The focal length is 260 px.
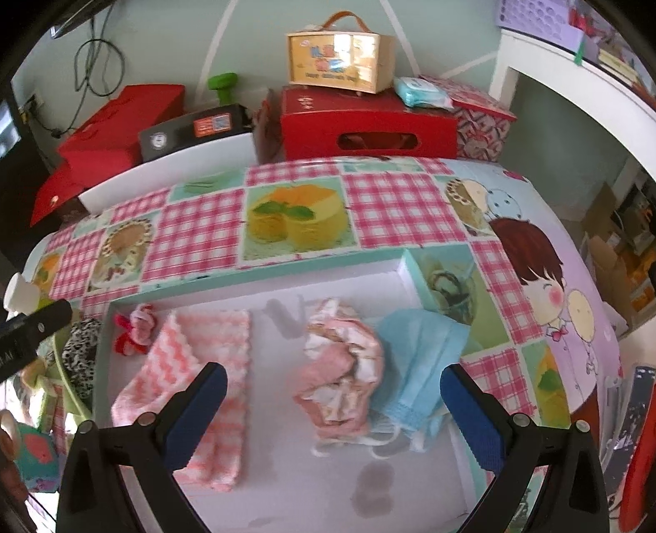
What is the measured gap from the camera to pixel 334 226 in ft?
0.870

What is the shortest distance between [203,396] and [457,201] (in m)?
0.330

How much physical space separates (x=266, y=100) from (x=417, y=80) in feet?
1.065

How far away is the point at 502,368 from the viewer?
170mm

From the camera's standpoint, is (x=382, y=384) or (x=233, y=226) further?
(x=233, y=226)

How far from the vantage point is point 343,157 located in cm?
34.9

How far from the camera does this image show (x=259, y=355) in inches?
7.31

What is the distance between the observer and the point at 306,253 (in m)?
0.245

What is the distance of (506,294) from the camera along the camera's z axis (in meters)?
0.214

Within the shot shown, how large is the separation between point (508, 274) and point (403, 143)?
30.4 centimetres

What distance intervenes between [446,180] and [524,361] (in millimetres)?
251

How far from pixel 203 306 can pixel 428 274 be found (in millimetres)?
210

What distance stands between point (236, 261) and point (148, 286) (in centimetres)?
10.9

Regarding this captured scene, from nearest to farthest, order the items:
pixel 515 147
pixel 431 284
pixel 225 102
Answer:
pixel 431 284, pixel 225 102, pixel 515 147

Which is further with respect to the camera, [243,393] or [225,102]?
[225,102]

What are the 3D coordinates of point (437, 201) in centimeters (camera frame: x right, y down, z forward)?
(13.5, -8.2, 29.1)

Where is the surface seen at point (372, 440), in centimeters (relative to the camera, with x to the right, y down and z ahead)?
(3.1, 11.7, 14.3)

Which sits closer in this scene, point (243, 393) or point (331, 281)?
point (243, 393)

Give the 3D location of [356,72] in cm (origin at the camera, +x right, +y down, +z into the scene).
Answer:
(5.3, -37.4, 38.6)

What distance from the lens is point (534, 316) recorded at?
196mm

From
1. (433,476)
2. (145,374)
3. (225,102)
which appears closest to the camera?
(433,476)

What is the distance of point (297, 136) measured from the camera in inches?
15.29

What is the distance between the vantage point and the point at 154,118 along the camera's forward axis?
35.1 centimetres
